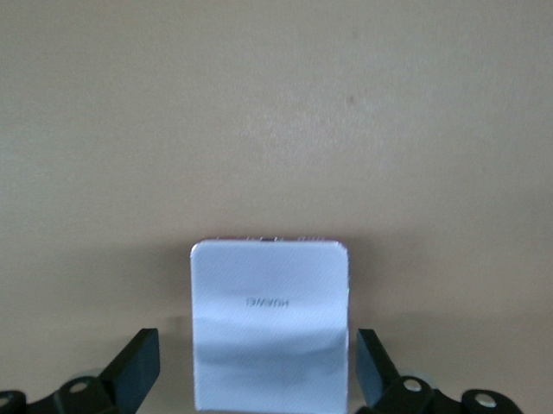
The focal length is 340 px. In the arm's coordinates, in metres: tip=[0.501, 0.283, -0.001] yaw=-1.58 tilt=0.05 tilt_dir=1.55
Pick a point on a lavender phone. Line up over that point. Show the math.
Lavender phone: at (270, 323)
Where the gripper would land: (258, 337)
Error right in the image: about 0.007 m
Error up in the image: about 0.010 m
Image right, in the arm's axes = (cos(yaw), sin(yaw)) = (cos(-1.58), sin(-1.58)) = (-0.009, -1.000)
Image up, in the arm's axes = (-sin(yaw), cos(yaw)) = (1.000, -0.009)
Move = error right * image right + error up * image up = 0.007 * (-0.009, -1.000) + 0.010 * (1.000, -0.009) = (0.010, -0.007) m
New position = tip + move = (0.501, 0.283) + (0.010, -0.007) = (0.511, 0.276) m
Distance to move = sqrt(0.010^2 + (-0.007)^2) = 0.012 m
Already lined up (within 0.02 m)? 0.012 < 0.02, so yes
